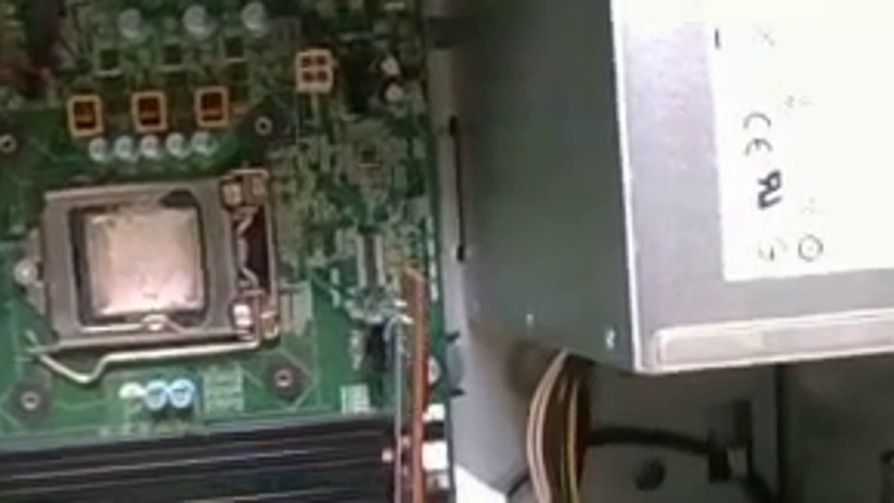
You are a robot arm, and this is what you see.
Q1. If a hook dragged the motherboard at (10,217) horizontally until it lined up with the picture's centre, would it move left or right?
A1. Right.

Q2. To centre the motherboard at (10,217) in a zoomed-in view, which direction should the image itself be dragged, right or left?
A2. Right.

